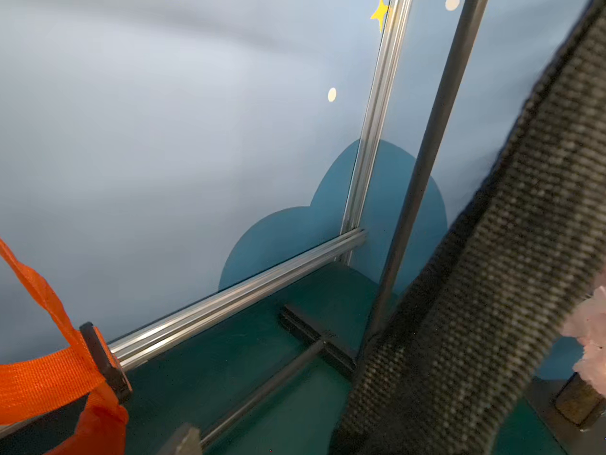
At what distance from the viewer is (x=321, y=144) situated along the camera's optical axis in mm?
674

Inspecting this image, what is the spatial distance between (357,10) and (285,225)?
1.325 feet

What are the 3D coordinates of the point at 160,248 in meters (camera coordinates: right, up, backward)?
(-0.207, -0.030, -0.476)

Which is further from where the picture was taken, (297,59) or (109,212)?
(297,59)

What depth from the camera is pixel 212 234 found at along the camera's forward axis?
21.35 inches

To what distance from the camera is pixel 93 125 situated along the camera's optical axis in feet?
1.162

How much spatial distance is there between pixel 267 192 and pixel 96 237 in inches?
11.26

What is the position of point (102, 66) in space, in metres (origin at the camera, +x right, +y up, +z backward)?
(-0.204, 0.153, -0.341)

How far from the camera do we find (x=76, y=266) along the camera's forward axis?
395mm

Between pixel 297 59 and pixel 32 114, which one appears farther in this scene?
pixel 297 59

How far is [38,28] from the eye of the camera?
295 mm

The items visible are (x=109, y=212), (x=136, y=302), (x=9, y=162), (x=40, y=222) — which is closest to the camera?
(x=9, y=162)

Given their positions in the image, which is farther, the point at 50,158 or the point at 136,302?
the point at 136,302

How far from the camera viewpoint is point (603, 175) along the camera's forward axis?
0.060 meters

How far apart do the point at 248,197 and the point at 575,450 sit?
0.666 metres

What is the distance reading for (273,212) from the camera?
0.639 meters

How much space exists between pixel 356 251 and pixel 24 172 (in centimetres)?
72.5

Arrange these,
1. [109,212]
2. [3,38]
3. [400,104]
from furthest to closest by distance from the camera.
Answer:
[400,104] > [109,212] > [3,38]

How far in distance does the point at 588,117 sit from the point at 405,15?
0.756 metres

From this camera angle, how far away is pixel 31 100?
30.9cm

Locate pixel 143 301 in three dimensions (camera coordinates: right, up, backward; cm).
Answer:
(-23.9, -10.4, -48.7)

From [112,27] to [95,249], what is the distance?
0.234 m

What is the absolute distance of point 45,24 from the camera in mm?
298
